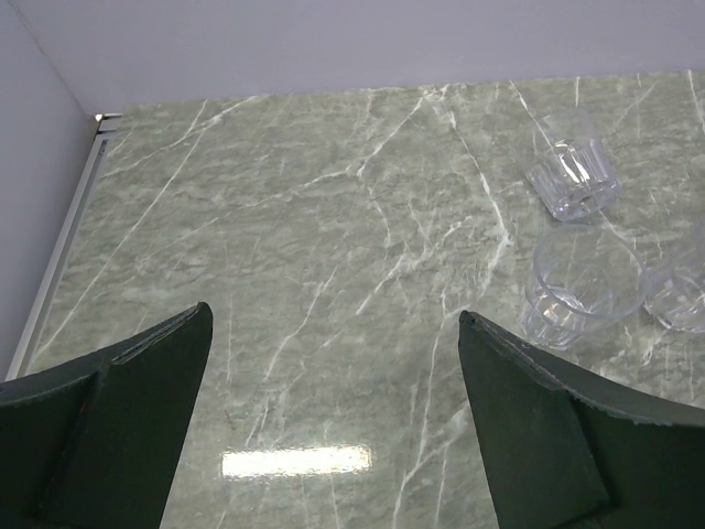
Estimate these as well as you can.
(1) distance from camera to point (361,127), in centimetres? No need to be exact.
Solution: In this image, the depth of point (361,127) is roughly 55 cm.
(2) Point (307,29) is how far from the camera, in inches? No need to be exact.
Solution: From where the picture was taken, point (307,29) is about 21 in away.
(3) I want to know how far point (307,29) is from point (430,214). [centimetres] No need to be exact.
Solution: The segment joining point (307,29) and point (430,214) has a length of 27 cm.
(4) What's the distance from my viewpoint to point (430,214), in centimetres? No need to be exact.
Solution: From where the picture was taken, point (430,214) is about 47 cm away.
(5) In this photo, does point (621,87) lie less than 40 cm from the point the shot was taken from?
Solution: no
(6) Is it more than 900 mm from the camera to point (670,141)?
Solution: no
